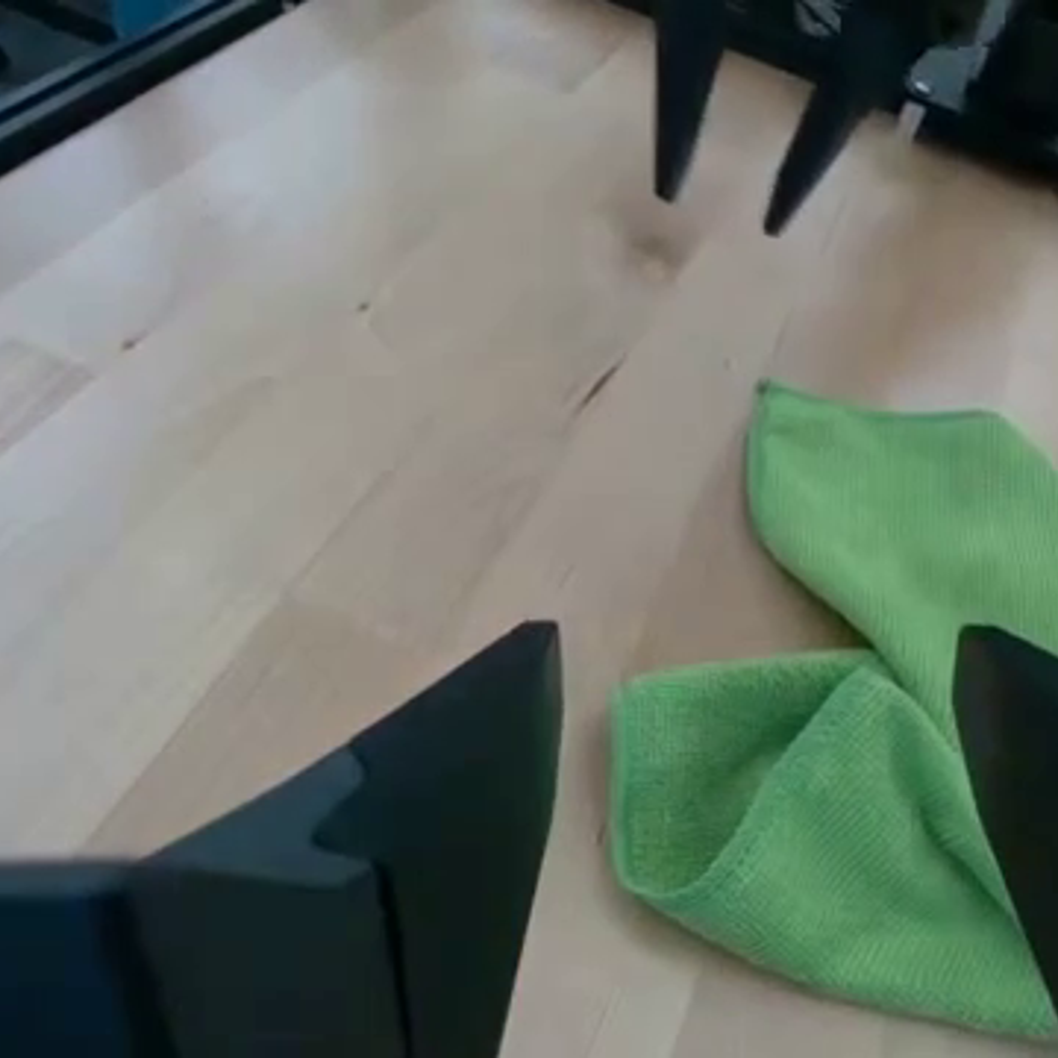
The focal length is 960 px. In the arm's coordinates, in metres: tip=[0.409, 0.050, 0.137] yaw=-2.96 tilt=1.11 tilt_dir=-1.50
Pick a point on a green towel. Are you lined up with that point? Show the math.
Green towel: at (797, 836)
Going straight down, the gripper lands at: (579, 1037)
Error right in the picture ~ 0.046 m
Error up in the picture ~ 0.041 m
Picture right, in the arm's axes = (cos(yaw), sin(yaw)) = (cos(-2.96), sin(-2.96)) = (-0.984, -0.181)
Picture up, in the arm's axes = (-sin(yaw), cos(yaw)) = (0.181, -0.984)
Move = error right * picture right + error up * picture up = 0.046 * (-0.984, -0.181) + 0.041 * (0.181, -0.984) = (-0.038, -0.049) m
New position = tip + move = (0.409, 0.050) + (-0.038, -0.049) = (0.371, 0.001) m
Distance to move = sqrt((-0.038)**2 + (-0.049)**2) = 0.062 m
Lined up (within 0.02 m)? 0.062 >= 0.02, so no
